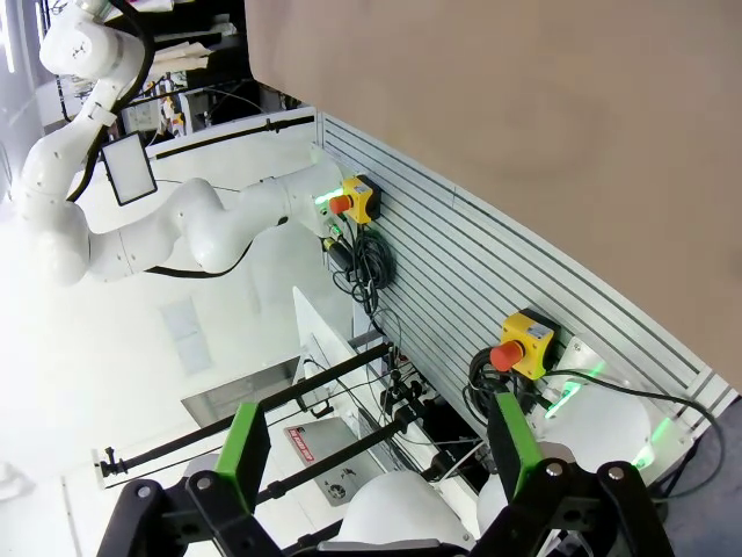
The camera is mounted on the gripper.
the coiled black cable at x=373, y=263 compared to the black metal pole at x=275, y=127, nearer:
the coiled black cable
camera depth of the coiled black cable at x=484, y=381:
75.8 centimetres
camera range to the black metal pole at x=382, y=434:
95.5 centimetres
